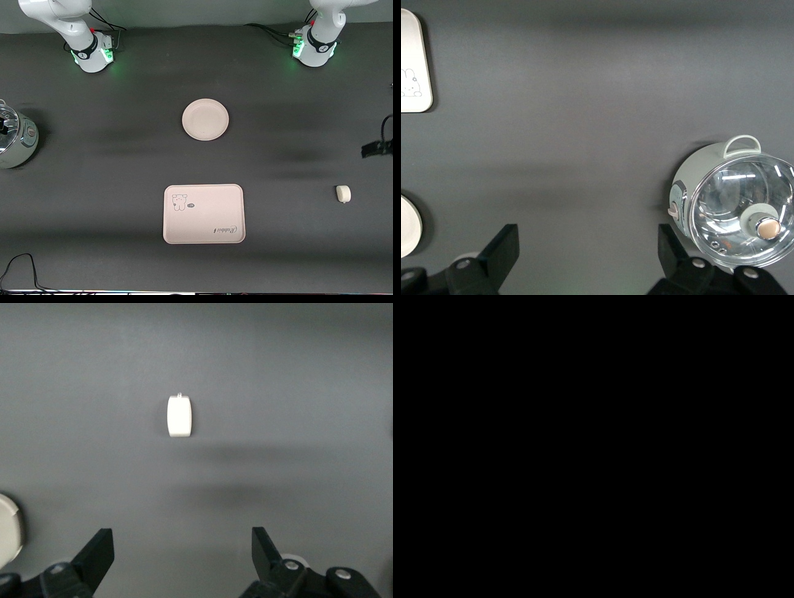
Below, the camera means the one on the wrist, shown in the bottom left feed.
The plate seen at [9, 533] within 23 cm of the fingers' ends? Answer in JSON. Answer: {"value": false}
